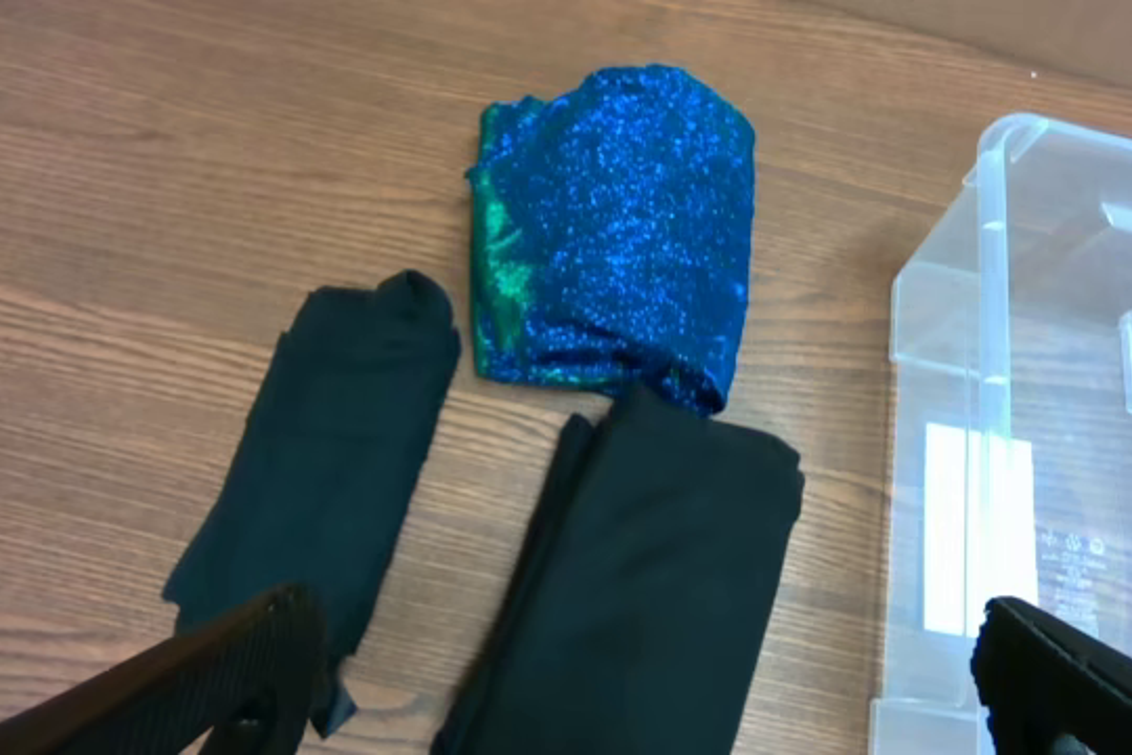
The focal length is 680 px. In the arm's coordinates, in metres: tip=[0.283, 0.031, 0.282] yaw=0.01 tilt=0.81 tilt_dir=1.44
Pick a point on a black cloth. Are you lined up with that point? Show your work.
Black cloth: pixel (611, 674)
Spot straight below the gripper: (565, 621)
Gap right in the picture ≈ 0.022 m
Gap up in the picture ≈ -0.022 m
Picture right, in the arm's axes = (cos(yaw), sin(yaw)) = (cos(0.01), sin(0.01)) = (1.000, 0.010)
Picture up, in the arm's axes = (-sin(yaw), cos(yaw)) = (-0.010, 1.000)
Move = gap right × picture right + gap up × picture up = 0.022 × (1.000, 0.010) + (-0.022) × (-0.010, 1.000) = (0.022, -0.022) m
Target = tip + move = (0.283, 0.031) + (0.022, -0.022) = (0.305, 0.009) m
Distance to move = √(0.022² + (-0.022)²) = 0.031 m
Lined up (within 0.02 m)? 0.031 ≥ 0.02, so no
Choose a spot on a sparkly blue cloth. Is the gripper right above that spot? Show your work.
Sparkly blue cloth: pixel (611, 177)
Spot straight below the gripper: (565, 621)
Gap right in the picture ≈ 0.012 m
Gap up in the picture ≈ 0.232 m
Picture right, in the arm's axes = (cos(yaw), sin(yaw)) = (cos(0.01), sin(0.01)) = (1.000, 0.010)
Picture up, in the arm's axes = (-sin(yaw), cos(yaw)) = (-0.010, 1.000)
Move = gap right × picture right + gap up × picture up = 0.012 × (1.000, 0.010) + 0.232 × (-0.010, 1.000) = (0.010, 0.232) m
Target = tip + move = (0.283, 0.031) + (0.010, 0.232) = (0.293, 0.263) m
Distance to move = √(0.010² + 0.232²) = 0.232 m
Lined up (within 0.02 m)? 0.232 ≥ 0.02, so no
